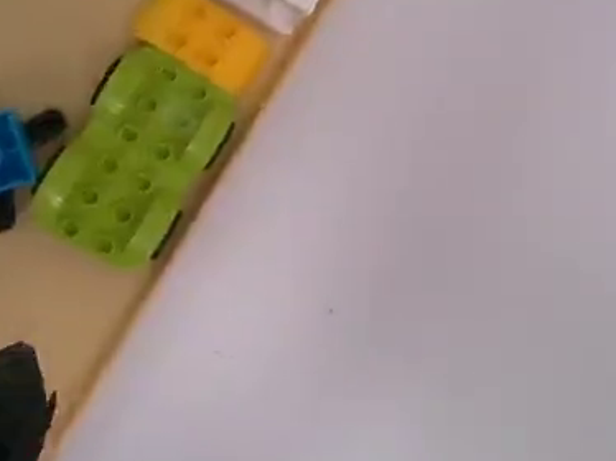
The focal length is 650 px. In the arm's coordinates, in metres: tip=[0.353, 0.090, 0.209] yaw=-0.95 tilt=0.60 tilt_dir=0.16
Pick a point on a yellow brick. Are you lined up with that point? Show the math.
Yellow brick: at (200, 33)
Going straight down, the gripper lands at: (220, 243)
Error right in the image ≈ -0.012 m
Error up in the image ≈ 0.101 m
Image right, in the arm's axes = (cos(yaw), sin(yaw)) = (cos(-0.95), sin(-0.95)) = (0.582, -0.813)
Image up, in the arm's axes = (-sin(yaw), cos(yaw)) = (0.813, 0.582)
Move = error right × image right + error up × image up = -0.012 × (0.582, -0.813) + 0.101 × (0.813, 0.582) = (0.075, 0.069) m
Goal = tip + move = (0.353, 0.090) + (0.075, 0.069) = (0.428, 0.159) m
Distance to move = √(0.075² + 0.069²) = 0.102 m
Lined up (within 0.02 m)? 0.102 ≥ 0.02, so no
